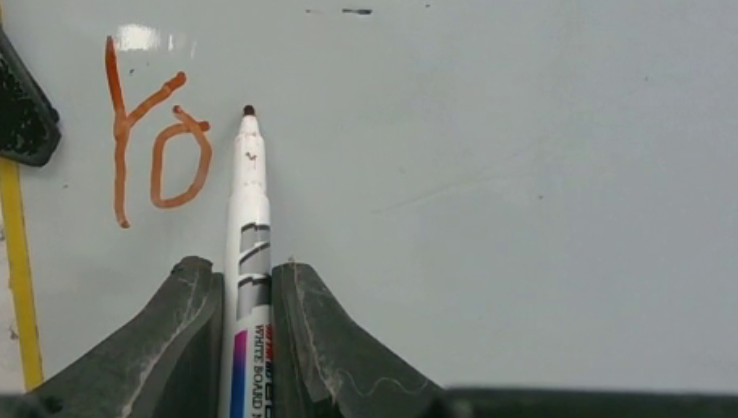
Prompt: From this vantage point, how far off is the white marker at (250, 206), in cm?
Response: 15.6 cm.

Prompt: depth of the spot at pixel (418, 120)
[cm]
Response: 18.5 cm.

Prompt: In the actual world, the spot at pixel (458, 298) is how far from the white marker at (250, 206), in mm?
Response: 83 mm.

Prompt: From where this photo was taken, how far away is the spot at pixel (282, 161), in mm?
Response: 186 mm.

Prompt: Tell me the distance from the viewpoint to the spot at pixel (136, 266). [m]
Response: 0.197 m.

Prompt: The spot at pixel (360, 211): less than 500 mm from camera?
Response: Yep.

